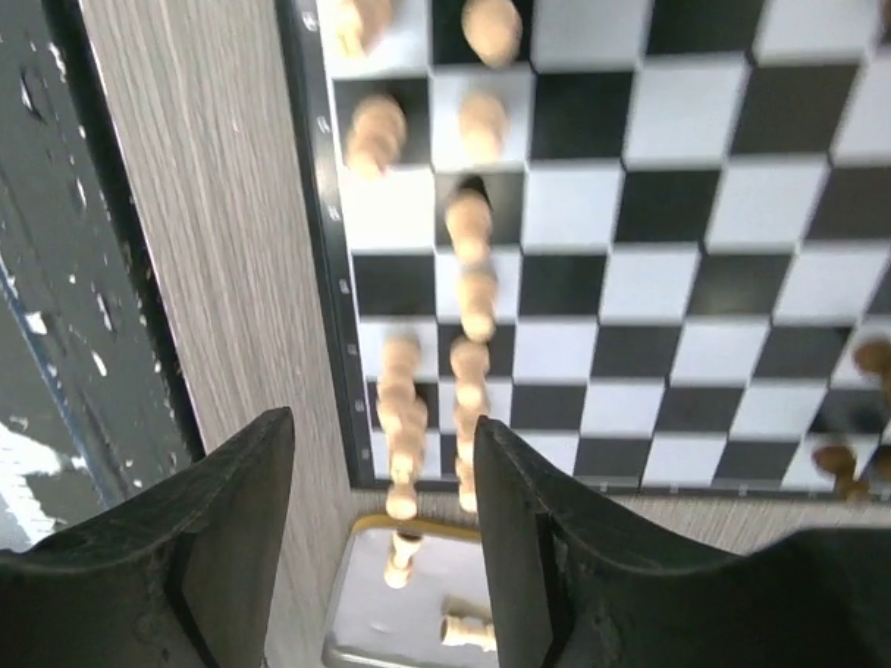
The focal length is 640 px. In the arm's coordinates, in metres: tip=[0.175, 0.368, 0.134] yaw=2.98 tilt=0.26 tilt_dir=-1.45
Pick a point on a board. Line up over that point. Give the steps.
Board: at (744, 190)
Where the gripper would land: (405, 233)
Gap right in the image ≈ 0.114 m
Gap up in the image ≈ 0.023 m
Image right, in the arm's axes = (cos(yaw), sin(yaw)) = (cos(2.98), sin(2.98)) = (-0.987, 0.161)
Image up, in the arm's axes = (-sin(yaw), cos(yaw)) = (-0.161, -0.987)
Move = gap right × image right + gap up × image up = 0.114 × (-0.987, 0.161) + 0.023 × (-0.161, -0.987) = (-0.116, -0.004) m
Target = tip + move = (0.175, 0.368) + (-0.116, -0.004) = (0.059, 0.364) m
Distance to move = √((-0.116)² + (-0.004)²) = 0.116 m
Lined up before the move (within 0.02 m)? 0.116 ≥ 0.02, so no
